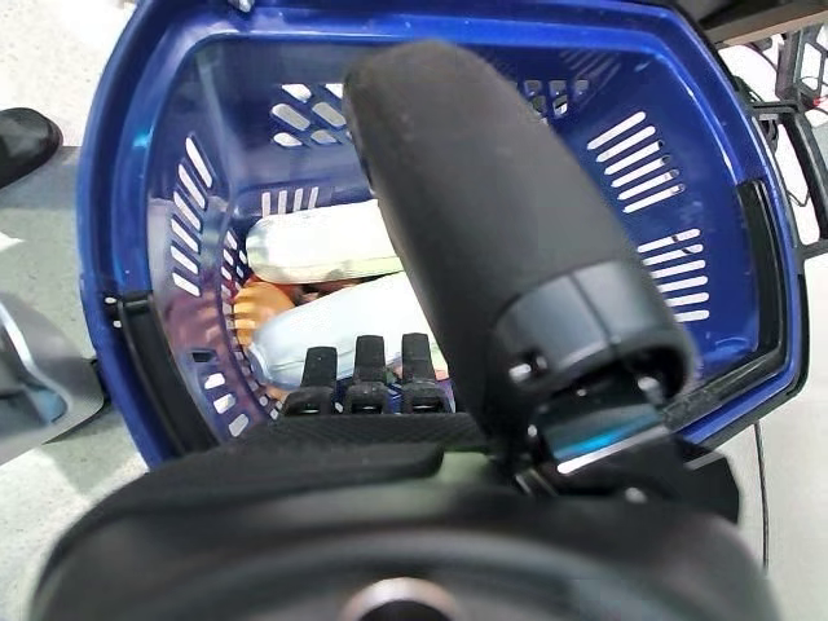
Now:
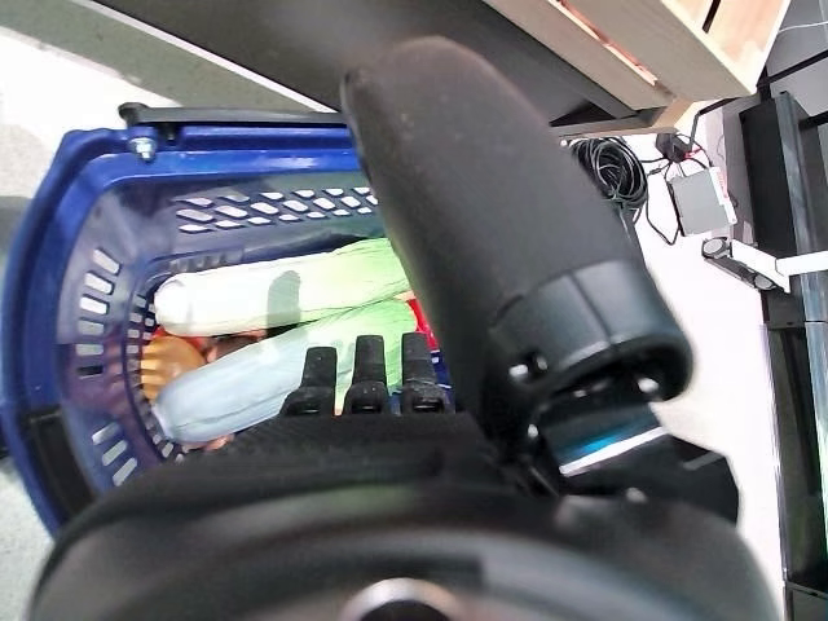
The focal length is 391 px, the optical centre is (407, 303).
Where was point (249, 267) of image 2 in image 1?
[336, 210]
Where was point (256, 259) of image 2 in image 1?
[346, 200]
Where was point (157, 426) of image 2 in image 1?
[253, 369]
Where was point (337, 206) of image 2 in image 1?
hidden
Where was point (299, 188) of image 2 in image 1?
hidden
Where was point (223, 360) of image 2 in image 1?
[319, 300]
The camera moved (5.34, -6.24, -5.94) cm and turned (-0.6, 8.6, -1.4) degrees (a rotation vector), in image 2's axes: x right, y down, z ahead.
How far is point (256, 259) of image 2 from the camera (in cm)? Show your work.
Same point in image 1: (346, 200)
Lens distortion: small
With the camera's turn undone = (346, 200) rotated by (0.6, -8.6, 1.4) degrees = (286, 190)
Shift in y = 190 - 259 = -69 px
Pixels from centre = 190 - 303 = -113 px
Depth = (focal length * move down - pixels from centre * move ahead) / shift = (391 * (-6.24) - (-113) * (-5.94)) / (-69) = (-2439.84 - 671.22) / (-69) = -3111.06 / (-69) = 45.1 cm
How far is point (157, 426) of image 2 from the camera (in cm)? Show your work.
Same point in image 1: (253, 369)
Lens distortion: small
With the camera's turn undone = (253, 369) rotated by (0.6, -8.6, 1.4) degrees = (179, 365)
Shift in y = 365 - 426 = -61 px
Pixels from centre = 365 - 303 = 62 px
Depth = (focal length * move down - pixels from centre * move ahead) / shift = (391 * (-6.24) - 62 * (-5.94)) / (-61) = (-2439.84 - (-368.28)) / (-61) = -2071.56 / (-61) = 34.0 cm
